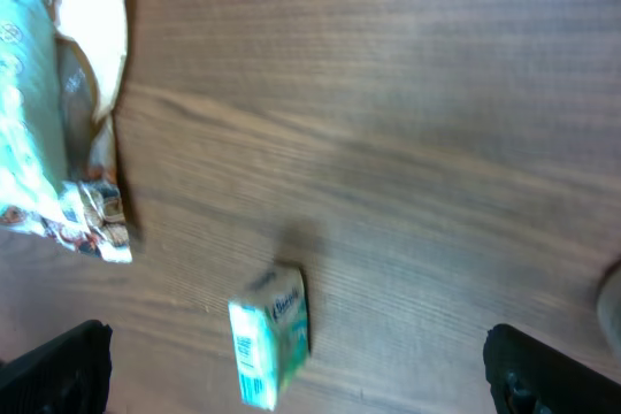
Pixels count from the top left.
Query: How far forward of the tool tip is the tissue packet at [268, 311], along the tool axis, in cm?
Result: 9.4
Query: side-to-side offset of the tissue packet at [268, 311] from fingertips
I need it in cm. Positive means right.
Result: -2.2
